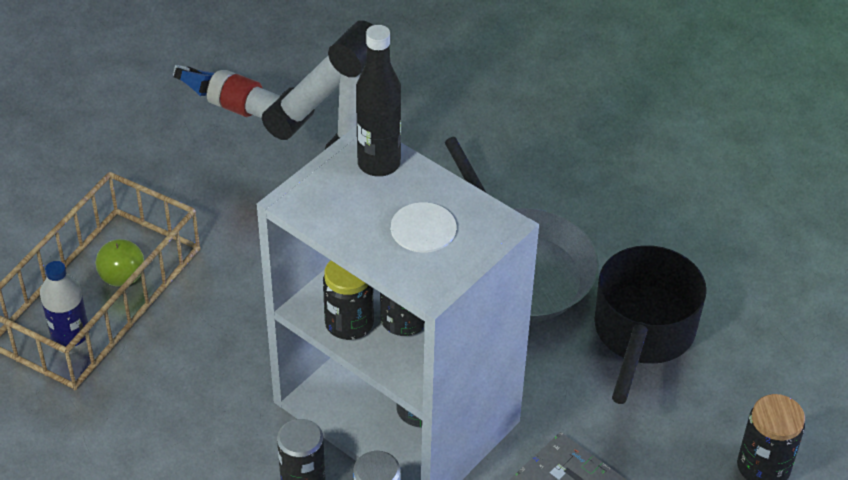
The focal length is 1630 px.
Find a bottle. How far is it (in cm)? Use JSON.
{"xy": [63, 306], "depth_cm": 250.0}
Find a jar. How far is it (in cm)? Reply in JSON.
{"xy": [771, 438], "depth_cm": 234.3}
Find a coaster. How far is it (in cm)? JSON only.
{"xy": [423, 227], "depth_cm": 216.8}
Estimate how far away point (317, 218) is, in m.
2.181
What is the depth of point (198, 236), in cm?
271.1
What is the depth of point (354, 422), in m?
2.479
